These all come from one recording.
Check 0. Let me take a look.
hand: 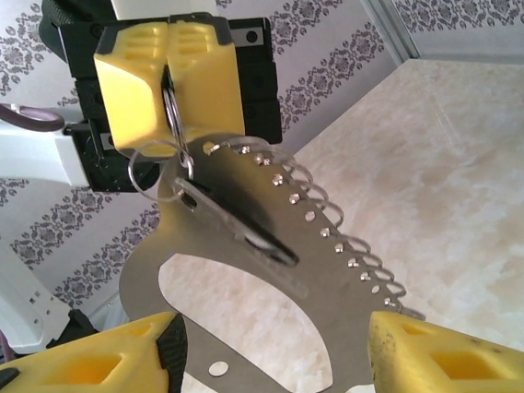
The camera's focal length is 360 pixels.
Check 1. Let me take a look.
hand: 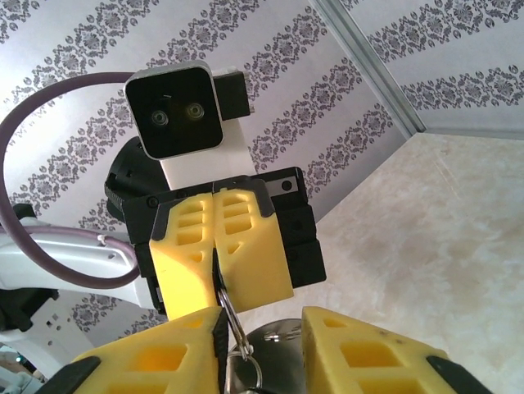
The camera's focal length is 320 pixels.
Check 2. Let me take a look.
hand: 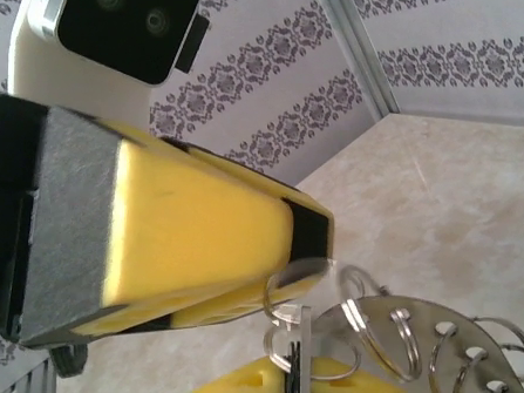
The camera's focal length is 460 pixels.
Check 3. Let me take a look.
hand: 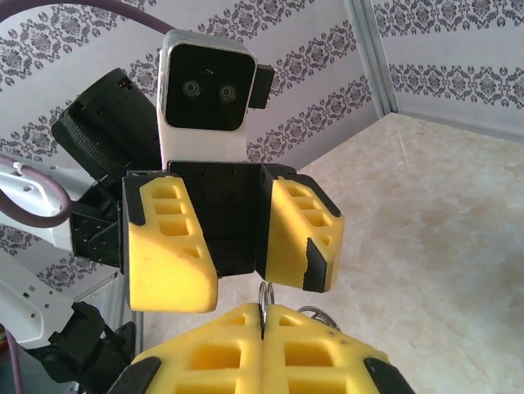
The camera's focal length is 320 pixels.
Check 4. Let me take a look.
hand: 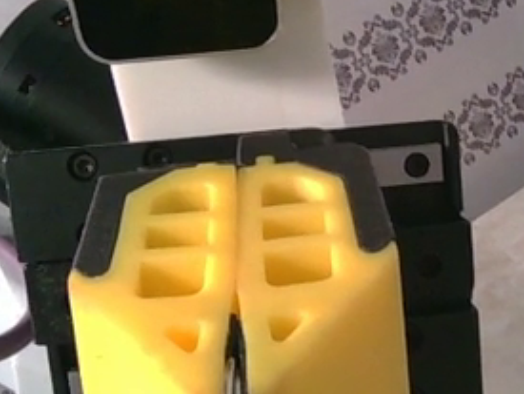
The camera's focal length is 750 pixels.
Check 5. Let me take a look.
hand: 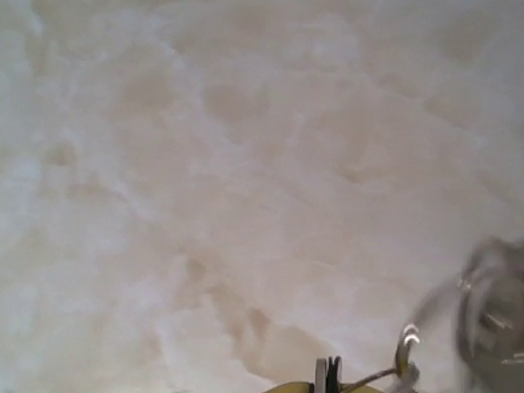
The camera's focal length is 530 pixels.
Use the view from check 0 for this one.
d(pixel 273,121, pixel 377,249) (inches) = 10
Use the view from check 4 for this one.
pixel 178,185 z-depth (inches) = 5
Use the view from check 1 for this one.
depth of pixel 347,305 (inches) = 19
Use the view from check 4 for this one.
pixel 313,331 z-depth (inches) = 4
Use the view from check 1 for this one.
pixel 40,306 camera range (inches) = 15
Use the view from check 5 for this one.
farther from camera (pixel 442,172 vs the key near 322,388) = pixel 442,172
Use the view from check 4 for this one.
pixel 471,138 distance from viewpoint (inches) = 33
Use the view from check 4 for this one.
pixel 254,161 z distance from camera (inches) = 6
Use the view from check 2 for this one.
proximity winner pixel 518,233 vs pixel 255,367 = pixel 255,367
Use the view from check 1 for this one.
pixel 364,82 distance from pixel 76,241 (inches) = 27
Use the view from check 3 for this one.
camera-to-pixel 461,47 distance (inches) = 22
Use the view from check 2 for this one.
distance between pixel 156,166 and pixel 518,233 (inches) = 17
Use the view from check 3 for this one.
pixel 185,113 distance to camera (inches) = 6
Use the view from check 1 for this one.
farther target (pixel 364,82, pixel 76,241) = pixel 364,82
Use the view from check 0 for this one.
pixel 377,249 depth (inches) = 16
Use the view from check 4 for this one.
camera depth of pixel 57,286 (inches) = 7
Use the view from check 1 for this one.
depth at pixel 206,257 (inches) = 4
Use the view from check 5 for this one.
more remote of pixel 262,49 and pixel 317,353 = pixel 262,49
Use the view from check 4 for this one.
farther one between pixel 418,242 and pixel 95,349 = pixel 418,242
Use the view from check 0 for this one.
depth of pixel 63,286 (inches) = 33
